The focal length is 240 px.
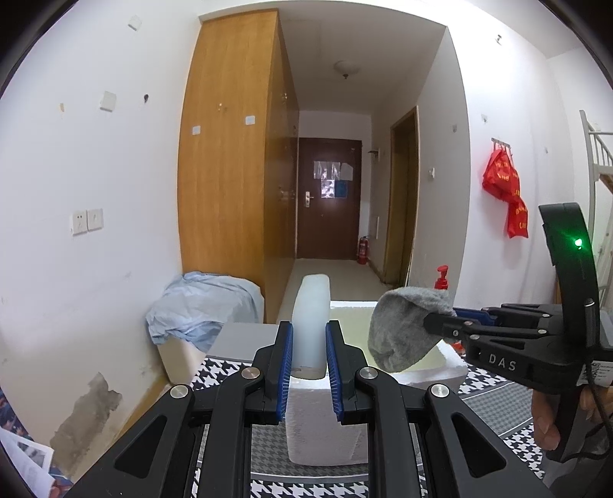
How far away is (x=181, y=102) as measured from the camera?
3.649 feet

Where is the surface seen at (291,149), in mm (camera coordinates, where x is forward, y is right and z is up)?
(2668, -206, 1454)

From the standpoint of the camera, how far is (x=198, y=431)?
0.062 m

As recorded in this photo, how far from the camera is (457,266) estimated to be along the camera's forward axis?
4.448ft

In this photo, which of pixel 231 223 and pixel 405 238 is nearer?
pixel 231 223

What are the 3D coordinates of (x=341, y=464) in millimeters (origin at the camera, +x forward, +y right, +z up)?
(215, 41, -246)

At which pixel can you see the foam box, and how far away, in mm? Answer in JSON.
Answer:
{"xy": [326, 433], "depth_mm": 190}

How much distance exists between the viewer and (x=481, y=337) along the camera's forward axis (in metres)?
0.117

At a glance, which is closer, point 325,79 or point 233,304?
point 233,304

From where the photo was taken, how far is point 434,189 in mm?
1642

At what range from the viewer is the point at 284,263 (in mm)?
2438

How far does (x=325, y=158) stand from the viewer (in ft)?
11.719

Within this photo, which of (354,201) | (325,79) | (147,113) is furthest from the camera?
(354,201)

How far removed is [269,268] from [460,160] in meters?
1.535

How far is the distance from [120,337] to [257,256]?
933mm

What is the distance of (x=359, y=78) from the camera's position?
82.01 inches

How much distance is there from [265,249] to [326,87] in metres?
2.491

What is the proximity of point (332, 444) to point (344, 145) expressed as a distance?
3994mm
